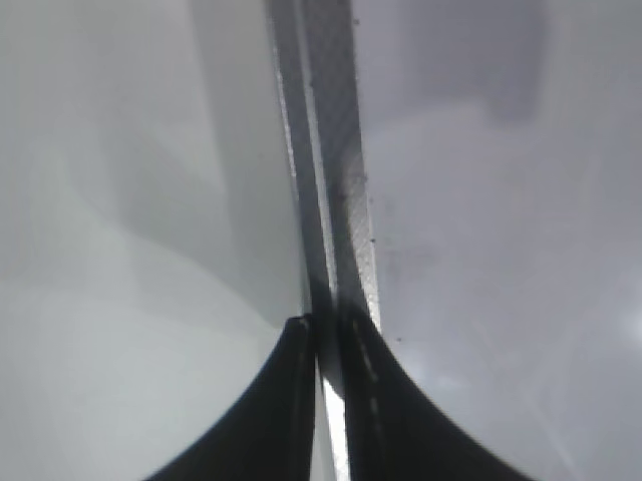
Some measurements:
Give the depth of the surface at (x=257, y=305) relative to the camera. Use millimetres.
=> about 135 mm
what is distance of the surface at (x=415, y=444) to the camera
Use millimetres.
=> about 69 mm
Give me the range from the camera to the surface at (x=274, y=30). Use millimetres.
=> about 113 mm
